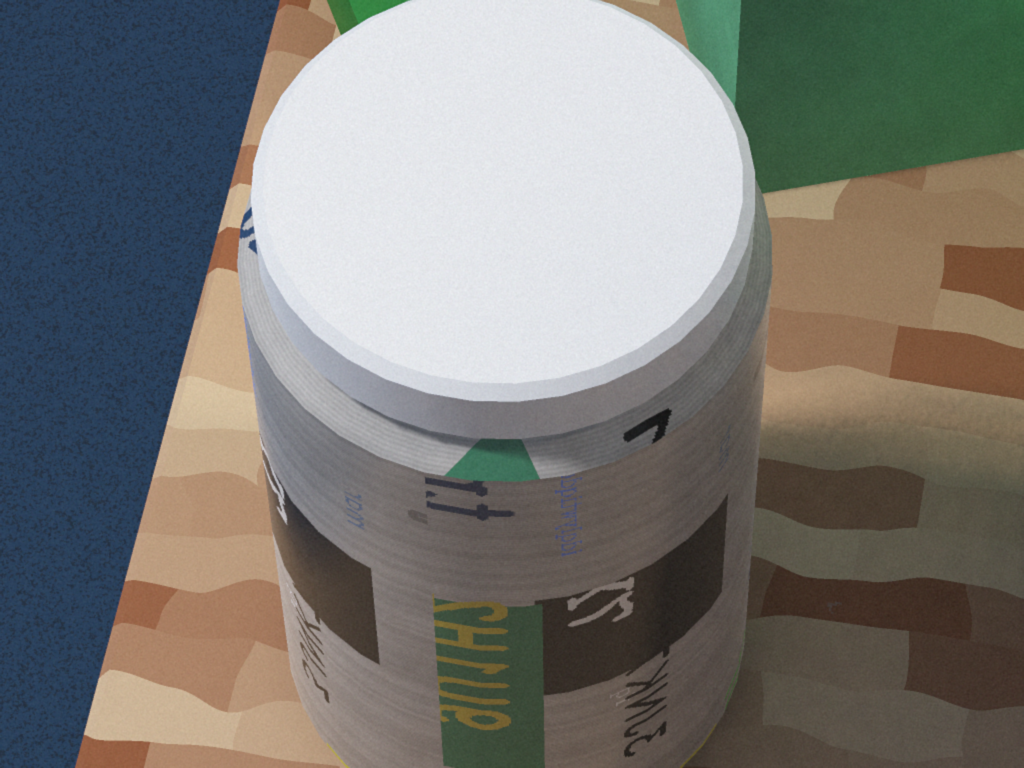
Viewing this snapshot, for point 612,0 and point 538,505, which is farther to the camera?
point 612,0

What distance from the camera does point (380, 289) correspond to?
0.606 m

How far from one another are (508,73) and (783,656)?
161 mm

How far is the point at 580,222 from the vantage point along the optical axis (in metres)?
0.612

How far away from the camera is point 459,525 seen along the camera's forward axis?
2.049ft

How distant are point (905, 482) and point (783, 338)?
0.040m

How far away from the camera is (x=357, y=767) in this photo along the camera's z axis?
72.1cm

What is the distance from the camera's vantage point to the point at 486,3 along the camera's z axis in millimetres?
635

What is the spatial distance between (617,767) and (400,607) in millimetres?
70

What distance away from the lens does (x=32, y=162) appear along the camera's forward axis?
1.595 metres

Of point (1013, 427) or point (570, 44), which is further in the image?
point (1013, 427)

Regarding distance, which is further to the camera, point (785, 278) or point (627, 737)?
point (785, 278)

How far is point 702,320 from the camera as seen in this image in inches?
23.84

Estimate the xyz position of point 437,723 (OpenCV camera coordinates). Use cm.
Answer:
(-1.3, 5.9, 68.6)

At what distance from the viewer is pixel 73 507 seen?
151.1 centimetres

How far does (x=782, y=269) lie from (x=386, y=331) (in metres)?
0.200

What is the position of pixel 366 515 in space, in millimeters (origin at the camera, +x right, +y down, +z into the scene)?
(-23, 21, 633)
